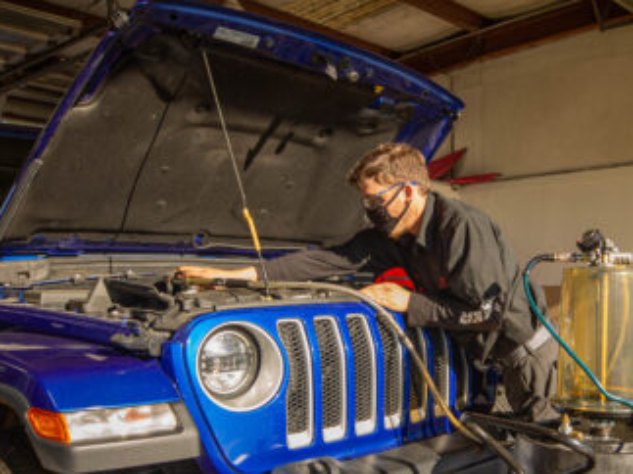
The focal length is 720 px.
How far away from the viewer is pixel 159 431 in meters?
1.78

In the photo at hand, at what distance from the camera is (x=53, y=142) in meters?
2.59

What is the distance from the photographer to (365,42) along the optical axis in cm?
1030

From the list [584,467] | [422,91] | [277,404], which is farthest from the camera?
[422,91]

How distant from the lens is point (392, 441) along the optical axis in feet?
7.31

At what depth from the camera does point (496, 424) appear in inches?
77.3

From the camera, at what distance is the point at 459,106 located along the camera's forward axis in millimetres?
3132

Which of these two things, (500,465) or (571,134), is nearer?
(500,465)

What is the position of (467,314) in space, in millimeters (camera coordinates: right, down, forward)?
(503, 257, 2315)

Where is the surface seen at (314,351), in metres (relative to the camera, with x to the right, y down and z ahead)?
(0.00, 0.33, 2.05)

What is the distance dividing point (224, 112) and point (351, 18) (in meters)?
6.73

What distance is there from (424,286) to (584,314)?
65cm

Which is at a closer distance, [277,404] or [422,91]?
[277,404]

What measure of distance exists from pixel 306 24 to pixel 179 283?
289 inches

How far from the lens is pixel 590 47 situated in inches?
330

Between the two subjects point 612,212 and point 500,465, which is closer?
point 500,465

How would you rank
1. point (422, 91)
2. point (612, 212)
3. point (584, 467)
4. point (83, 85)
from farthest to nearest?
1. point (612, 212)
2. point (422, 91)
3. point (83, 85)
4. point (584, 467)

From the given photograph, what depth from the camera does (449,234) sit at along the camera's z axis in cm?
244

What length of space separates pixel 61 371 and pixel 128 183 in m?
1.28

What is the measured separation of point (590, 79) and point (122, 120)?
7018 mm

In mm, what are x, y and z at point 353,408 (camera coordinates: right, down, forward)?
(117, 518, 2132)

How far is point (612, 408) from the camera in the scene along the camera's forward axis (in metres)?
1.92

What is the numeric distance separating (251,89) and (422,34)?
749cm
